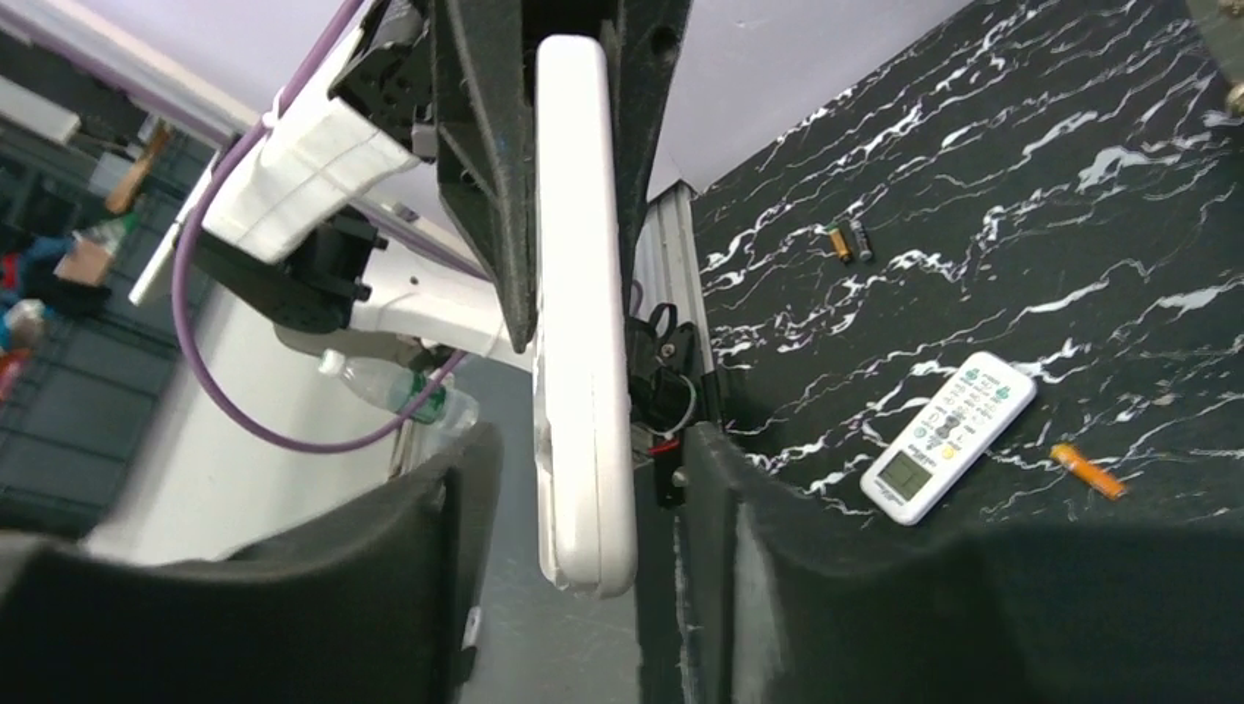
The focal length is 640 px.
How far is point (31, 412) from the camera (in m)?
1.940
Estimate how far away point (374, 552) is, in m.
0.074
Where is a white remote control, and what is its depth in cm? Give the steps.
Pixel: (973, 407)
Endpoints: (882, 506), (1011, 367)
Size in pixels = √((1011 - 882)² + (506 - 367)²) = 190 px
Actual size ≈ 13.0 cm
Distance = focal length × actual size / size in pixels = 640 × 13.0 / 190 = 43.8 cm
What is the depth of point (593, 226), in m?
0.137
